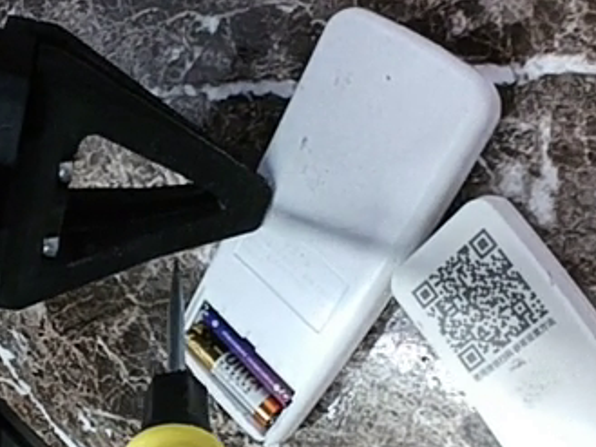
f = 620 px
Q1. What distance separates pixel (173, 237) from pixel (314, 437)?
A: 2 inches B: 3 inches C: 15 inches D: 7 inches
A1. B: 3 inches

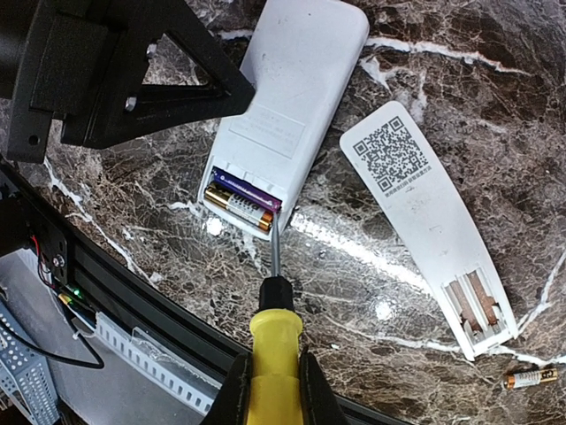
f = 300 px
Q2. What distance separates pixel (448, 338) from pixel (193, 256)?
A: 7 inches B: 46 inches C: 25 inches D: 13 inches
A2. A: 7 inches

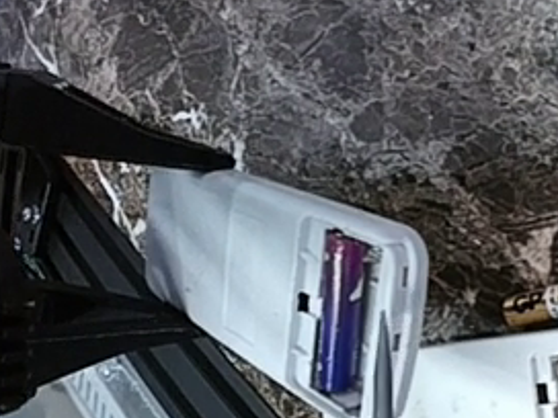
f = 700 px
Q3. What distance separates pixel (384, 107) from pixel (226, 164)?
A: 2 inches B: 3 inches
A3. B: 3 inches

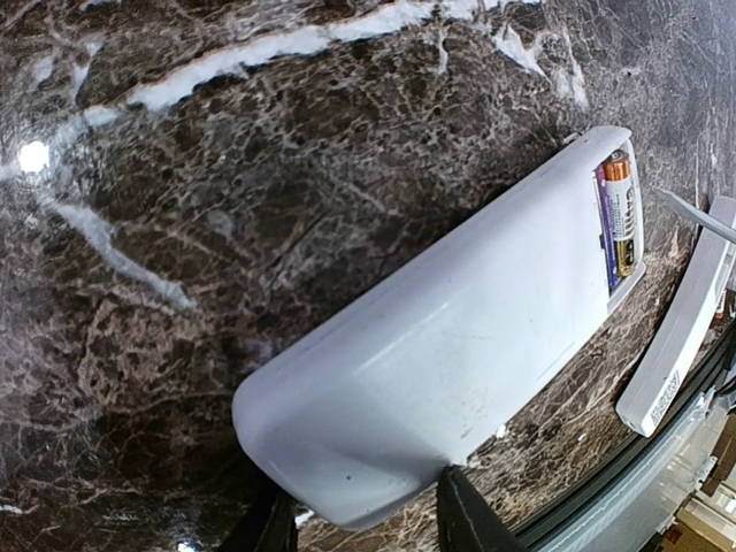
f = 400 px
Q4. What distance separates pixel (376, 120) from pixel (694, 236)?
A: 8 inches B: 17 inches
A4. A: 8 inches

